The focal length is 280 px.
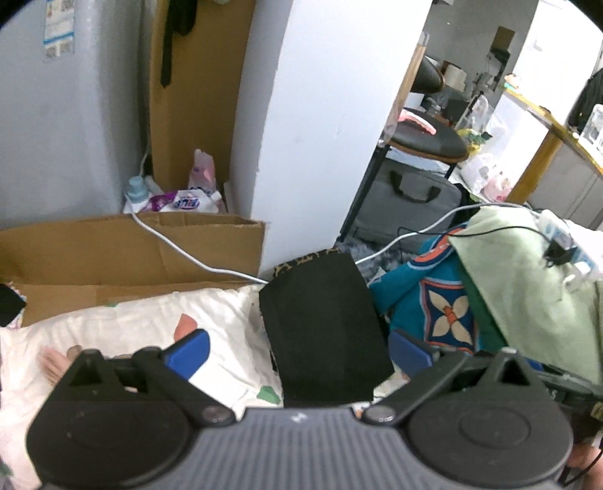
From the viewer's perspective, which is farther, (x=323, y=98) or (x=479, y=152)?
(x=479, y=152)

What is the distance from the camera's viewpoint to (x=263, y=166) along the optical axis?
0.490 metres

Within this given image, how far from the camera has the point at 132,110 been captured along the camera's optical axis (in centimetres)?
48.7

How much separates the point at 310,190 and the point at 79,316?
627 millimetres

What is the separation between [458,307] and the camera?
0.513 meters

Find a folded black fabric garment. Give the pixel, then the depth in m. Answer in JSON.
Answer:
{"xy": [323, 328], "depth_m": 0.568}

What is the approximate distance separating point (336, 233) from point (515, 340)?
48.4 cm

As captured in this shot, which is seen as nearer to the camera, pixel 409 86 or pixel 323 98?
pixel 323 98

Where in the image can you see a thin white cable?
[181,251]

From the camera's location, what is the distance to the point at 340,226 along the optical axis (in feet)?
2.234

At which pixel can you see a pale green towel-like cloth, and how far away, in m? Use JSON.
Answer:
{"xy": [528, 294], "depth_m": 0.362}

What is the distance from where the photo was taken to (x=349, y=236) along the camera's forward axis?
92.4 centimetres

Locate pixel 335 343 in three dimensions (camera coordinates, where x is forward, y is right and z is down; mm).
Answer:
(561, 75, 160)

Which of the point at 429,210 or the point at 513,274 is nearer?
the point at 513,274

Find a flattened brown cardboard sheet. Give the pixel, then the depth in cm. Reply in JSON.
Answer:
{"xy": [124, 259], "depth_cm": 59.2}

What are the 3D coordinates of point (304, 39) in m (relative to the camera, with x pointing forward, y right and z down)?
(0.319, 0.007, -0.344)

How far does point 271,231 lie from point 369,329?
30.9 centimetres

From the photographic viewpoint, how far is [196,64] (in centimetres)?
53.2

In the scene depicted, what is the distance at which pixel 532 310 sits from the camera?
0.350m

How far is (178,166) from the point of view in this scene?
756 millimetres

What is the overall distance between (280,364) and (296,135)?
1.417 feet
